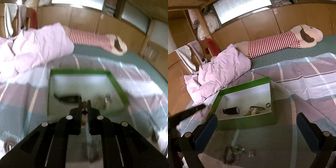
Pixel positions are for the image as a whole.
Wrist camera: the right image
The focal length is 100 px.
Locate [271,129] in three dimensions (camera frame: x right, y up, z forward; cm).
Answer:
(6.4, -15.0, 28.5)

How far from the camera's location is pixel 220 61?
0.72m

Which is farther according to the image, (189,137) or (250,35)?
(250,35)

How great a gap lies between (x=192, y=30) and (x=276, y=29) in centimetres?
123.6

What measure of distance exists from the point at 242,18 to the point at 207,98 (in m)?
0.97

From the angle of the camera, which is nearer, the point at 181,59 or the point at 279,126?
the point at 279,126

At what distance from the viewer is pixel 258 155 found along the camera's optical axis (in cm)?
22.7

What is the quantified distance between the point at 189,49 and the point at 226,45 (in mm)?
556

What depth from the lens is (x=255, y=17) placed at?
37.01 inches

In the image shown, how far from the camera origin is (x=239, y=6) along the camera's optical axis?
3.031 feet

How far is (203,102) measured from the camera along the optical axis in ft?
2.02

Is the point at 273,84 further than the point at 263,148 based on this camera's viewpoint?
Yes

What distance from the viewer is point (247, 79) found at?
25.10 inches

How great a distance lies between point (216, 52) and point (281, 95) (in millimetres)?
1060

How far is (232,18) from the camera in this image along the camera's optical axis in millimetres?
1030

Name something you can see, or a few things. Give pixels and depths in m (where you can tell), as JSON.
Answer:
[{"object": "crumpled pink duvet", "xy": [218, 74], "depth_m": 0.646}, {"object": "metal bangle", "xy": [257, 108]}, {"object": "small ring", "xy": [268, 105]}, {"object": "black watch", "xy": [231, 110], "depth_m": 0.406}, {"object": "plaid bedspread", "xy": [329, 94], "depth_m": 0.278}, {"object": "long striped plush toy", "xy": [282, 43], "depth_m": 0.846}]

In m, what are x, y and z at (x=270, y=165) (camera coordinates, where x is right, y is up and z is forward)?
(0.045, -0.222, 0.186)

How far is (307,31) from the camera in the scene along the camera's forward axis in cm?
69.1
